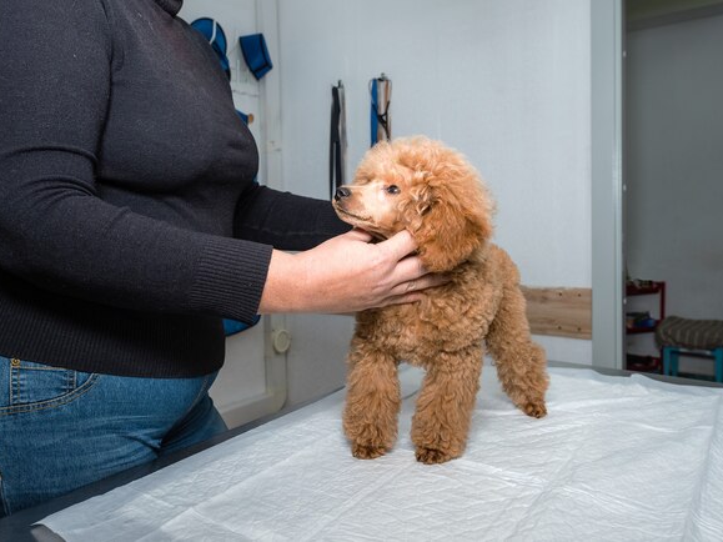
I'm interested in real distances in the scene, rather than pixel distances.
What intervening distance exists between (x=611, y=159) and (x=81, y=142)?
1.46 m

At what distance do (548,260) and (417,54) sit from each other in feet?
2.89

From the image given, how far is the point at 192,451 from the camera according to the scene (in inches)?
34.0

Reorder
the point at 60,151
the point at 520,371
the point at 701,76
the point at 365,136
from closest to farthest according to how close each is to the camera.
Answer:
1. the point at 60,151
2. the point at 520,371
3. the point at 365,136
4. the point at 701,76

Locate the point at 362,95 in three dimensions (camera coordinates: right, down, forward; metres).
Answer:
(0.00, -0.69, 2.18)

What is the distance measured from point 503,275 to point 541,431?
0.90ft

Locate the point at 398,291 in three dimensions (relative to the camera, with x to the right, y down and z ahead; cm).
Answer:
(5, 3, 75)

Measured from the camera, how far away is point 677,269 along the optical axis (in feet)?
11.5

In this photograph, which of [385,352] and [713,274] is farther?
[713,274]

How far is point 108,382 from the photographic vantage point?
2.17ft

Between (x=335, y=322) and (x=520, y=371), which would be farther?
(x=335, y=322)

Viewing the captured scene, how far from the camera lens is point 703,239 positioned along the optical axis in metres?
3.39

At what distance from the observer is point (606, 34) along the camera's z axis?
5.20 feet

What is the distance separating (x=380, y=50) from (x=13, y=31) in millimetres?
1757

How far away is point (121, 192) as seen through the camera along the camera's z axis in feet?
2.18

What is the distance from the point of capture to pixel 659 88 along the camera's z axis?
3.46 m

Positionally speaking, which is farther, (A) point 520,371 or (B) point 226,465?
(A) point 520,371

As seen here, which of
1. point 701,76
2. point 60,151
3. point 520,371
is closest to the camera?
point 60,151

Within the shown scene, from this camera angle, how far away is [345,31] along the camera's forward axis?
7.31 ft

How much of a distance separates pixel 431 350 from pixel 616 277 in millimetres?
1025

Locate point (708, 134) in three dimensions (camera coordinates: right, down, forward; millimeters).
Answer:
(2065, -813, 3304)

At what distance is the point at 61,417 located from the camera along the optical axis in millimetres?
640

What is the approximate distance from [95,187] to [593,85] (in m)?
1.46
